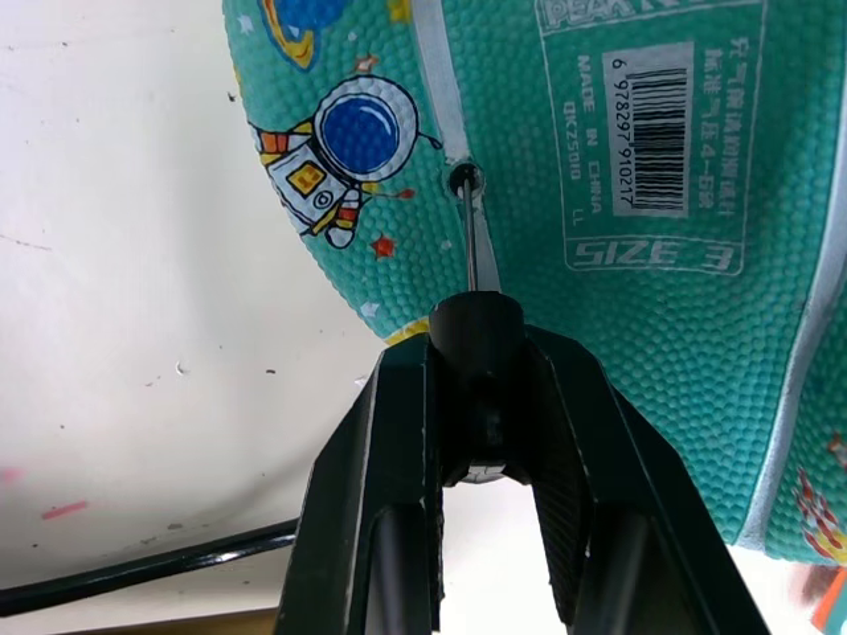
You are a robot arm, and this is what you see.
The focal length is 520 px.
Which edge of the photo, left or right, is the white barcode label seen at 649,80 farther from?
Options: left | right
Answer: left
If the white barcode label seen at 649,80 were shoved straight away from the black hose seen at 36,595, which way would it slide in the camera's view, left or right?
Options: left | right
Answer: right
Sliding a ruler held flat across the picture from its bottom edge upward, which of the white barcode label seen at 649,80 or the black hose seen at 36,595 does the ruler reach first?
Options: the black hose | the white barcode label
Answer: the black hose
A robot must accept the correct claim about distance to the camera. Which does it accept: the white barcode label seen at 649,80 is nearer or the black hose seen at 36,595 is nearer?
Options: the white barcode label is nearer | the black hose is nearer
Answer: the white barcode label is nearer
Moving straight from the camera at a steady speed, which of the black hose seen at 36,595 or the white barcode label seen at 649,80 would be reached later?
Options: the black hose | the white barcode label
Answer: the black hose
